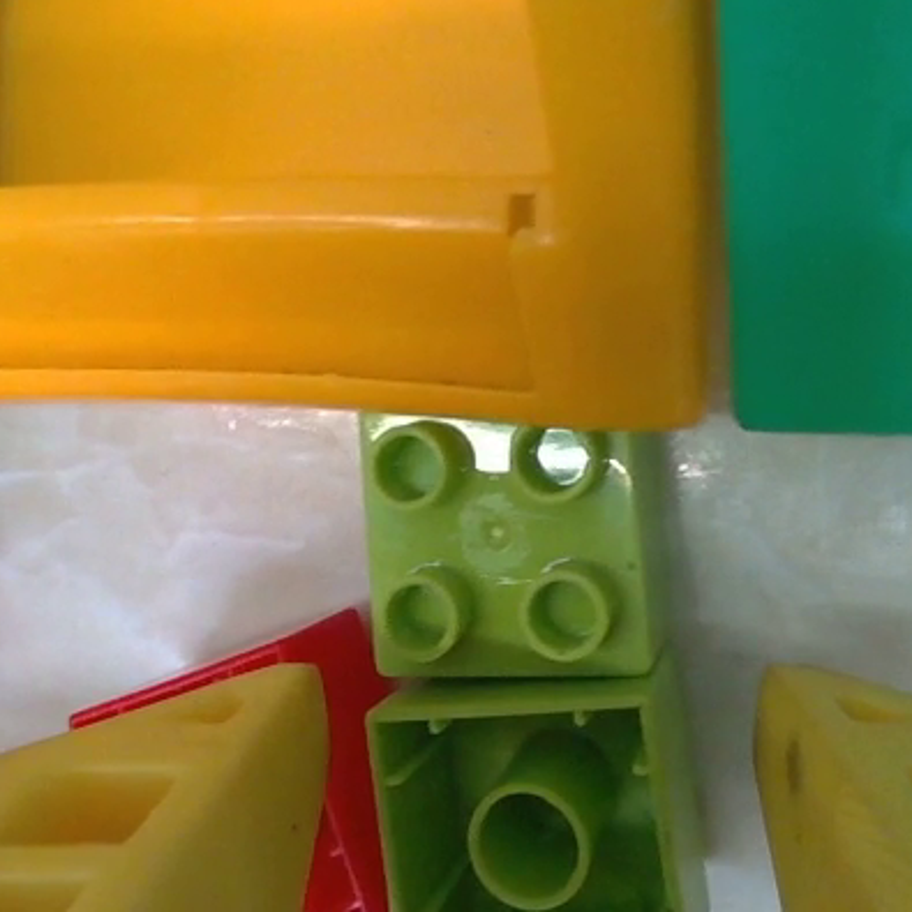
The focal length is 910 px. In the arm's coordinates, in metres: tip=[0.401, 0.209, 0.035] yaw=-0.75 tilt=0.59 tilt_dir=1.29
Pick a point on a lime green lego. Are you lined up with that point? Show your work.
Lime green lego: pixel (518, 552)
Going straight down, the gripper lands at: (548, 704)
Gap right in the picture ≈ -0.004 m
Gap up in the picture ≈ 0.016 m
Picture right, in the arm's axes = (cos(yaw), sin(yaw)) = (cos(-0.75), sin(-0.75)) = (0.732, -0.682)
Picture up, in the arm's axes = (-sin(yaw), cos(yaw)) = (0.682, 0.732)
Move = gap right × picture right + gap up × picture up = -0.004 × (0.732, -0.682) + 0.016 × (0.682, 0.732) = (0.008, 0.014) m
Target = tip + move = (0.401, 0.209) + (0.008, 0.014) = (0.409, 0.223) m
Length of the move = √(0.008² + 0.014²) = 0.016 m
Lined up (within 0.02 m)? 0.016 < 0.02, so yes
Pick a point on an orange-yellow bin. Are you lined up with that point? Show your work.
Orange-yellow bin: pixel (245, 102)
Going straight down, the gripper lands at: (548, 704)
Gap right in the picture ≈ -0.048 m
Gap up in the picture ≈ 0.075 m
Picture right, in the arm's axes = (cos(yaw), sin(yaw)) = (cos(-0.75), sin(-0.75)) = (0.732, -0.682)
Picture up, in the arm's axes = (-sin(yaw), cos(yaw)) = (0.682, 0.732)
Move = gap right × picture right + gap up × picture up = -0.048 × (0.732, -0.682) + 0.075 × (0.682, 0.732) = (0.016, 0.088) m
Target = tip + move = (0.401, 0.209) + (0.016, 0.088) = (0.417, 0.297) m
Length of the move = √(0.016² + 0.088²) = 0.089 m
Lined up (within 0.02 m)? 0.089 ≥ 0.02, so no
